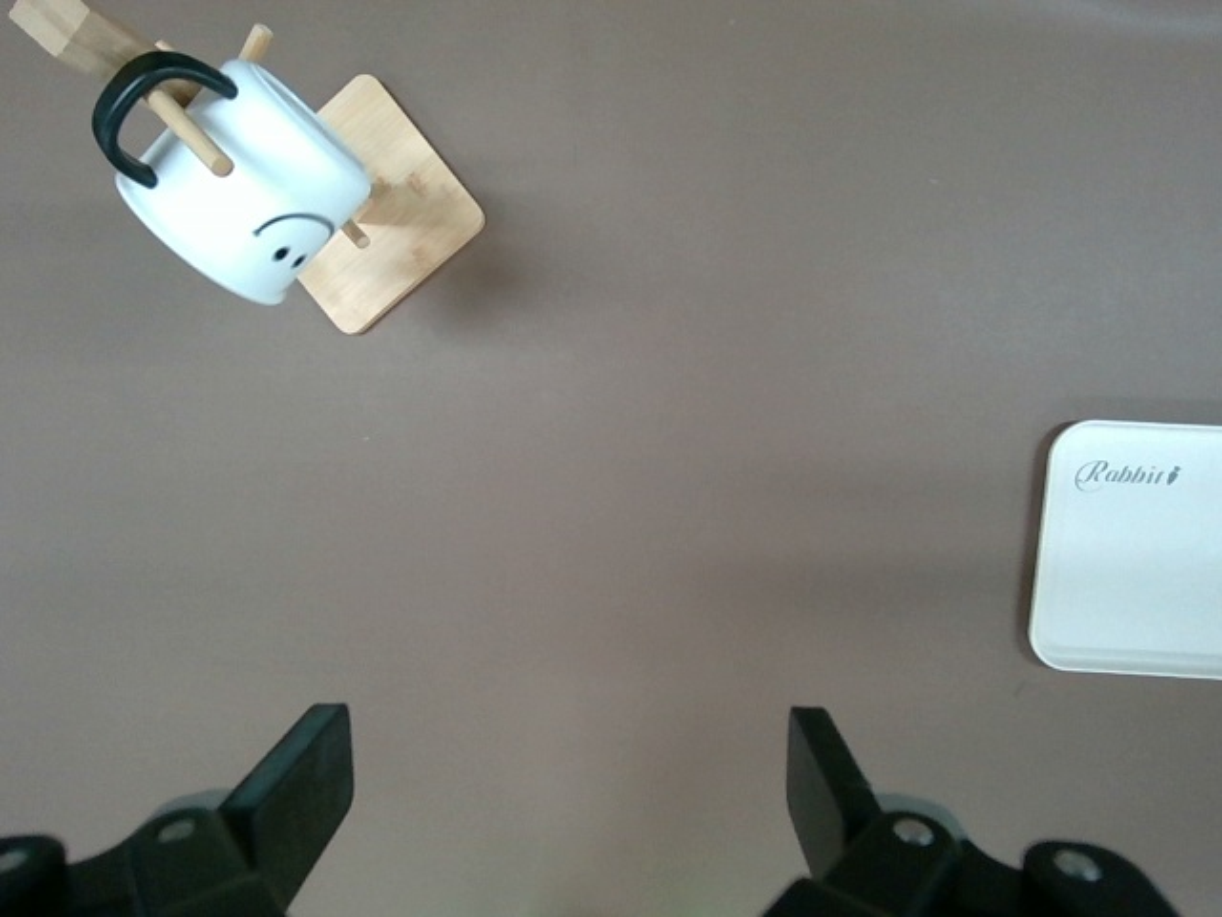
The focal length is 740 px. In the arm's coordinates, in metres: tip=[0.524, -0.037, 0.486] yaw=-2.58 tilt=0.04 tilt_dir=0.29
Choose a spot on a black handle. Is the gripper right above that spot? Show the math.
Black handle: pixel (149, 67)
Spot straight below the gripper: (629, 493)
Offset right in the picture: about -0.197 m
Offset up in the picture: about 0.226 m
Picture right, in the arm's axes = (cos(yaw), sin(yaw)) = (cos(-2.58), sin(-2.58)) = (-0.846, -0.533)
Picture up, in the arm's axes = (-sin(yaw), cos(yaw)) = (0.533, -0.846)
Move = offset right * picture right + offset up * picture up = -0.197 * (-0.846, -0.533) + 0.226 * (0.533, -0.846) = (0.287, -0.086) m
Goal = tip + move = (0.524, -0.037) + (0.287, -0.086) = (0.811, -0.123) m
Length of the move = sqrt(0.287^2 + (-0.086)^2) = 0.300 m
Lined up (within 0.02 m)? 0.300 >= 0.02, so no
